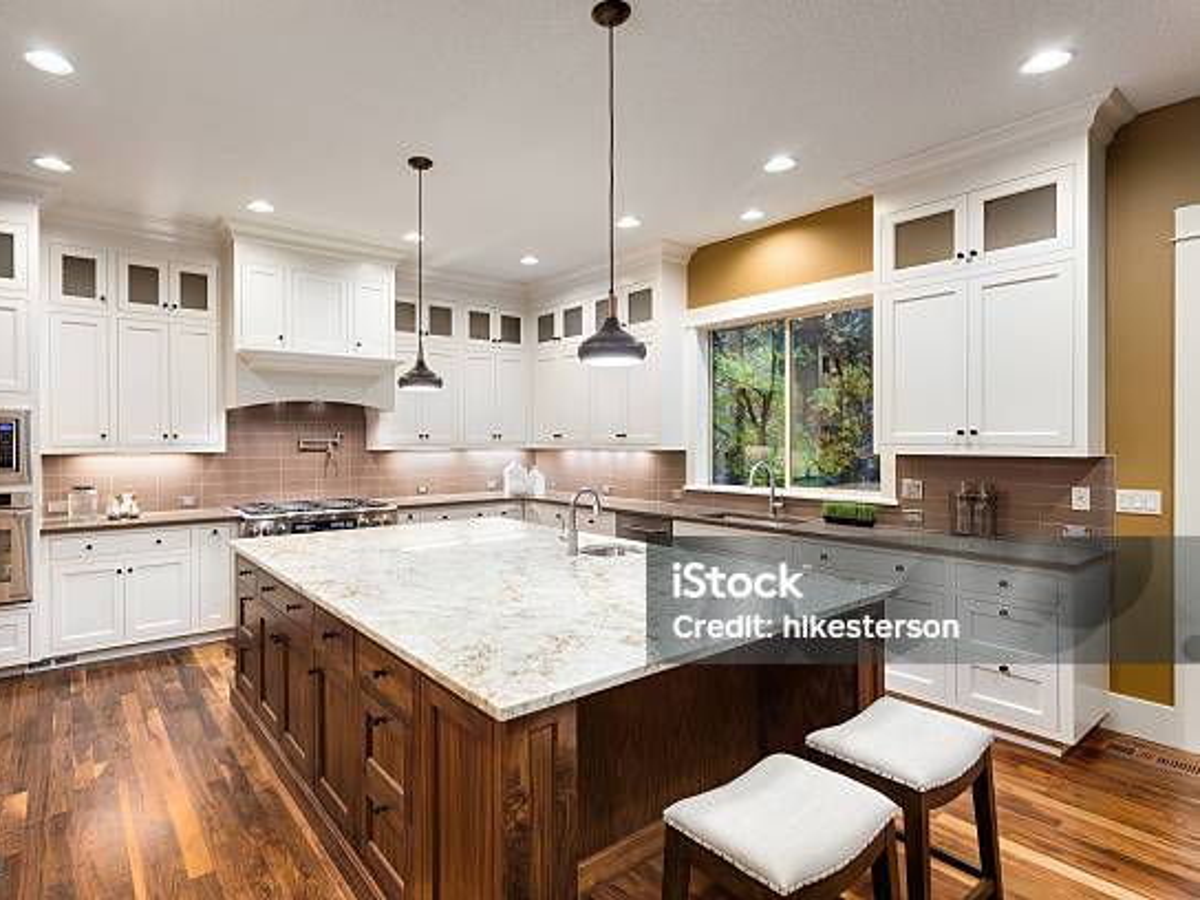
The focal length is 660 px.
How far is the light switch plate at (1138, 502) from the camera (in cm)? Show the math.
Opposite edges: (1114, 502), (1162, 503)
Physical size ≈ 21.9 cm
Apparent size = √((1162 − 1114)² + (503 − 502)²) = 48 px
Depth = focal length × physical size ÷ apparent size = 660 × 21.9 ÷ 48 = 301.1 cm
